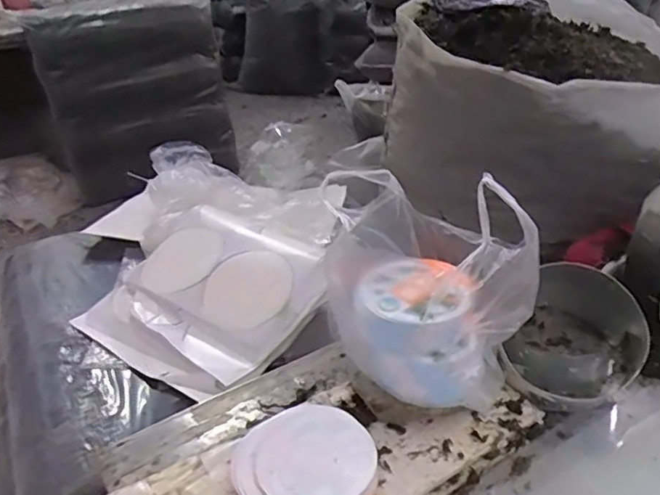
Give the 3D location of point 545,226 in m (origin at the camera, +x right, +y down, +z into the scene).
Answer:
(0.406, -0.039, 1.045)

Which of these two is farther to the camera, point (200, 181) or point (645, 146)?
point (200, 181)

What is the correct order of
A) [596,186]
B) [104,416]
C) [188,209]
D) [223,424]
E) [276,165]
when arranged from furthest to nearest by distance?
[276,165] > [188,209] > [596,186] > [104,416] > [223,424]

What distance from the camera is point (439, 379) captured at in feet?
2.006

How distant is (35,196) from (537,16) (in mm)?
2281

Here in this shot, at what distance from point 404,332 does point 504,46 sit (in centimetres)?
65.0

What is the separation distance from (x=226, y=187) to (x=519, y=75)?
0.665 metres

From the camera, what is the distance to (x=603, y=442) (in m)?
0.649

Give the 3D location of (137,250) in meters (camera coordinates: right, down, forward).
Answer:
(-0.382, 0.005, 1.159)

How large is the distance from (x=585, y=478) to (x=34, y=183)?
2.630 meters

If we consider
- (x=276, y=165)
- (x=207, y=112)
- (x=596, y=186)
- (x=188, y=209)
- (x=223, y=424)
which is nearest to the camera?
(x=223, y=424)

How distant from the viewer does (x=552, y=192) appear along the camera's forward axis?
1003 mm

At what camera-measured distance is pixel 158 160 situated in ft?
4.551

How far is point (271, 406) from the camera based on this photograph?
70.9 centimetres

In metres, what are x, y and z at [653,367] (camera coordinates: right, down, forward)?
(0.445, 0.166, 0.755)

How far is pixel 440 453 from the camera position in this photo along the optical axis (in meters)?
0.605

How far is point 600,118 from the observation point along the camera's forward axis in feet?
2.900

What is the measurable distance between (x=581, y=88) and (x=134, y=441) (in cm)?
83.2

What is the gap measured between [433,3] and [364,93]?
62.1cm

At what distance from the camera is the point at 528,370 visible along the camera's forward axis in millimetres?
723

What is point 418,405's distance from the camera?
622mm

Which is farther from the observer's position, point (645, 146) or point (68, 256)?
point (68, 256)

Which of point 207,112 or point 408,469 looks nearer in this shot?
point 408,469
